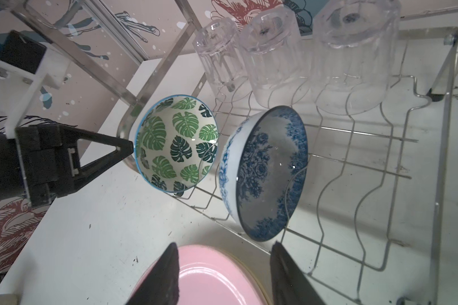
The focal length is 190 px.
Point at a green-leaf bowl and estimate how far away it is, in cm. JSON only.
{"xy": [177, 144], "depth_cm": 29.0}
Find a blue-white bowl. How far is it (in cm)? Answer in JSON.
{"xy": [266, 170], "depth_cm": 23.0}
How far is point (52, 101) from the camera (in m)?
0.551
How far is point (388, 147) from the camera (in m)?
0.228
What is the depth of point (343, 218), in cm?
22.1
